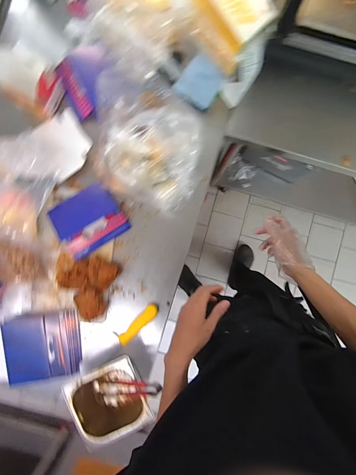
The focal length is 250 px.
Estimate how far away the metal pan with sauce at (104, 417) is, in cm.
64.9
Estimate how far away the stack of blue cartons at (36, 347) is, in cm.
68.4
